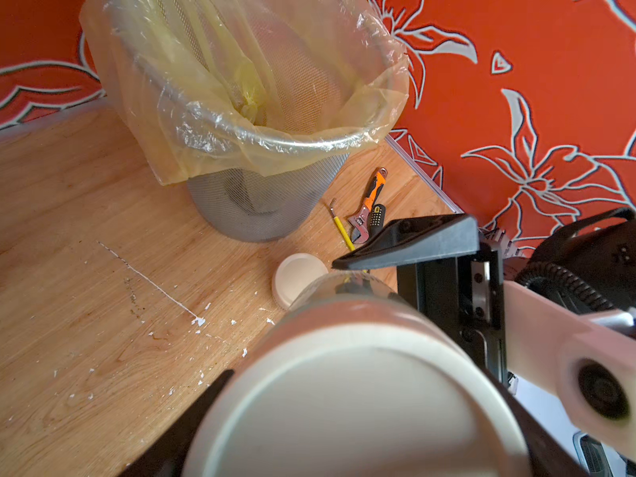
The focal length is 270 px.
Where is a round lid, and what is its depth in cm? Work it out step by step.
Position in the image: (302, 267)
Edges: (273, 295), (316, 257)
Size in the image = √((316 - 273)² + (295 - 257)²) = 57 px
Actual size ≈ 8.0 cm
Distance = focal length × actual size / size in the image = 270 × 8.0 / 57 = 37.9 cm
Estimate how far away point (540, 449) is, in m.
0.06
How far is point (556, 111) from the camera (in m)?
0.52
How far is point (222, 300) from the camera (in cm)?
40.8
